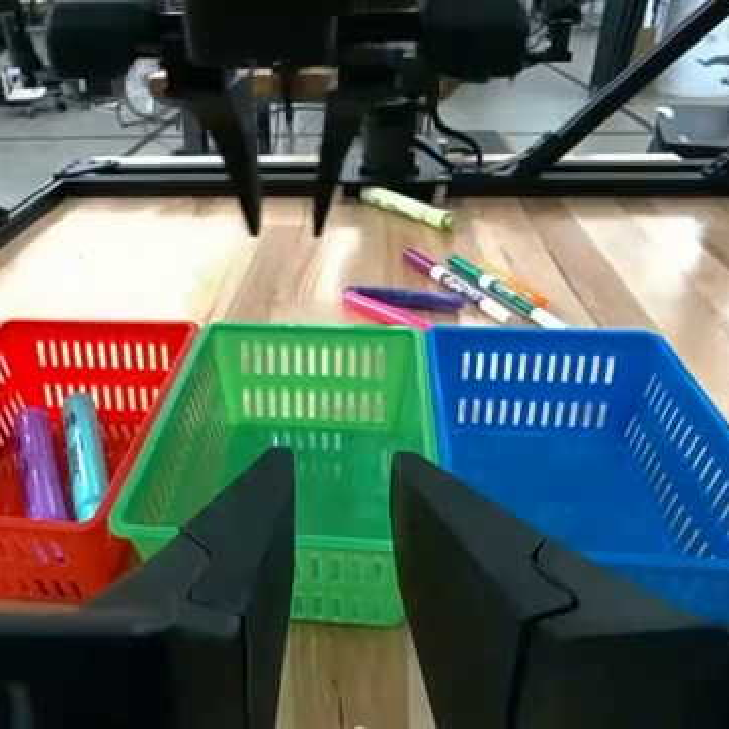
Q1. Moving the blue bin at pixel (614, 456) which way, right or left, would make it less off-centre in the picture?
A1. left

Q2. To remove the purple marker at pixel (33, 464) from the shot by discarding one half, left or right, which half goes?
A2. left

